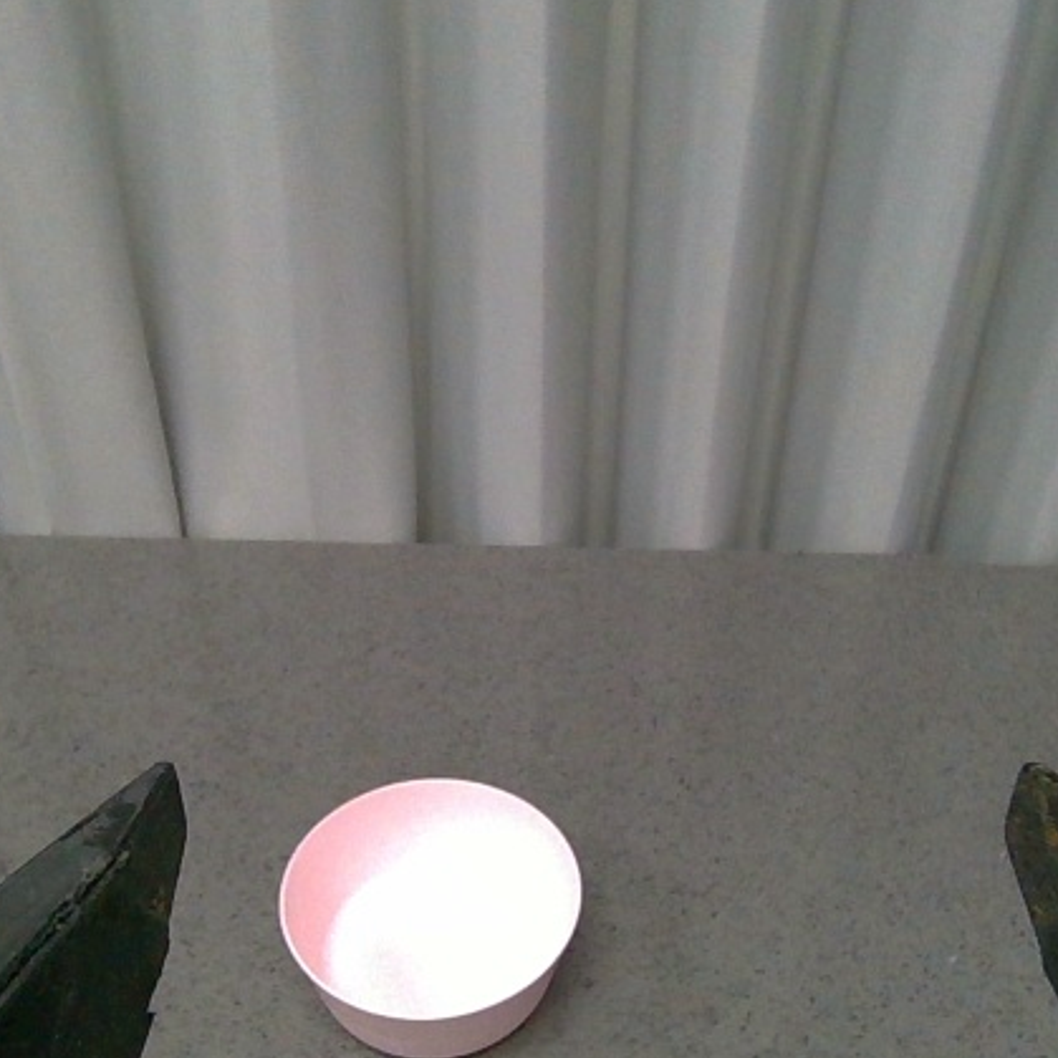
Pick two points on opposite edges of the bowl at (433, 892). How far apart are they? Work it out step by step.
Real size ≈ 12.3 cm
Edges: (361, 796), (516, 1029)
Size in the image = √((516 - 361)² + (1029 - 796)²) = 280 px
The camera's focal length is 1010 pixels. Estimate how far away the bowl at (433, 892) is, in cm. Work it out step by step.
Depth = focal length · real size / size in the image = 1010 · 12.3 / 280 = 44.4 cm
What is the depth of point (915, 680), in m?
0.599
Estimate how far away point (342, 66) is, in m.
0.577
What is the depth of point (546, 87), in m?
0.583
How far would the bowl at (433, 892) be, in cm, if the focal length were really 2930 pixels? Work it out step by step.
Depth = focal length · real size / size in the image = 2930 · 12.3 / 280 = 128.7 cm
